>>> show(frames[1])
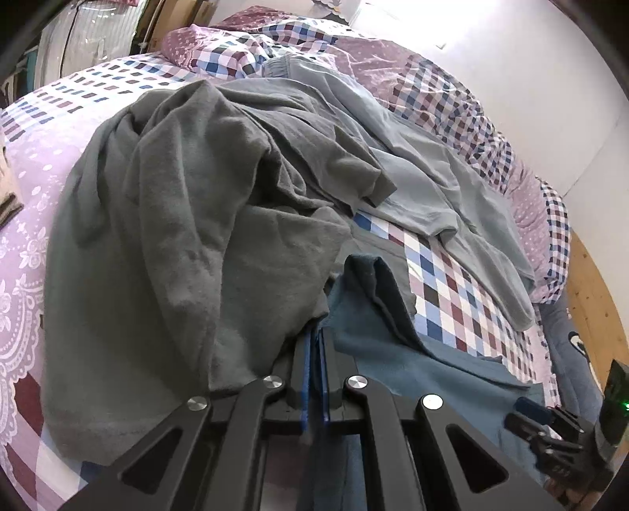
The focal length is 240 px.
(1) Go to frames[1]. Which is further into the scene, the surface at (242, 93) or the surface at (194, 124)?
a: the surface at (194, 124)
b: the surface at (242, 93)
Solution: b
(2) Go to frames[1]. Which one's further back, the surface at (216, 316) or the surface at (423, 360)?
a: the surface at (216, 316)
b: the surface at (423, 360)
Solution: b
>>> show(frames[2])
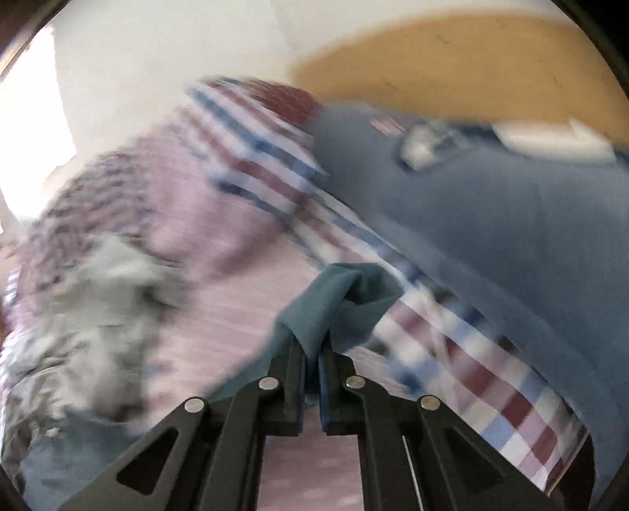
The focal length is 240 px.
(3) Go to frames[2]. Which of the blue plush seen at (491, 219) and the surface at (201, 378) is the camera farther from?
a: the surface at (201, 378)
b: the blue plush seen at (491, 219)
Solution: a
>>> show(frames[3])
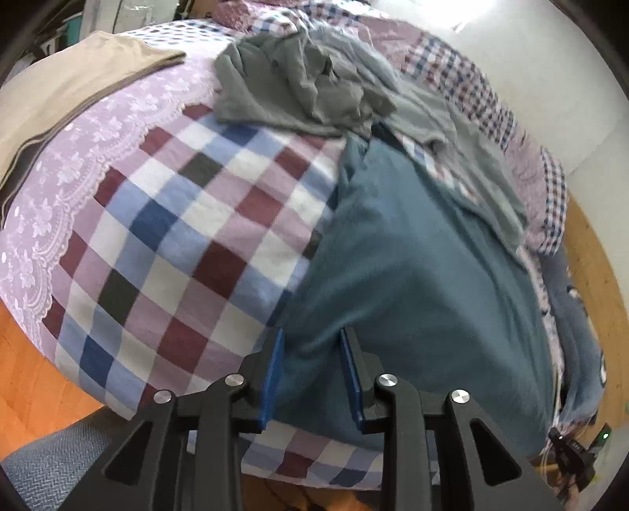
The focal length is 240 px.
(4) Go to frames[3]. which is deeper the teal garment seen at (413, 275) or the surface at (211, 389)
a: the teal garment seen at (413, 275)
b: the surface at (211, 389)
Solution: a
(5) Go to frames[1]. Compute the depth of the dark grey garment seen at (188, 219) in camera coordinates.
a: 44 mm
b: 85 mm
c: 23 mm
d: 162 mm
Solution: b
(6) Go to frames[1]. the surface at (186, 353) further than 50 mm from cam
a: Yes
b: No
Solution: a
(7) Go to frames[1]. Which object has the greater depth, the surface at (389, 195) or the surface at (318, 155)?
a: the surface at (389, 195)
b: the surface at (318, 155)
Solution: a
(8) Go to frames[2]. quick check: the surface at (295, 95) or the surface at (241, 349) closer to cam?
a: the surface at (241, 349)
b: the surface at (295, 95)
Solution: a
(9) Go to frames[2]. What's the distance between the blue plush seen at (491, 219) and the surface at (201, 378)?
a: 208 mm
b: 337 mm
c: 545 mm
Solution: b
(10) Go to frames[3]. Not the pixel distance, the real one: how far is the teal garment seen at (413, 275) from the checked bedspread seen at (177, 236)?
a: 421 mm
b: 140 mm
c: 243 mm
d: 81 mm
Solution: b
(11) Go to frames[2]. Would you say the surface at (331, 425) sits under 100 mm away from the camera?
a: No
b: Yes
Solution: b
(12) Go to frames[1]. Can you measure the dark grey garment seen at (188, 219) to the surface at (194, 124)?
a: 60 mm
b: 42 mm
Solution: b
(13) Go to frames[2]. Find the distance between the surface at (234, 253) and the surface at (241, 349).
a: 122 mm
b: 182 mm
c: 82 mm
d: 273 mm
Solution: b
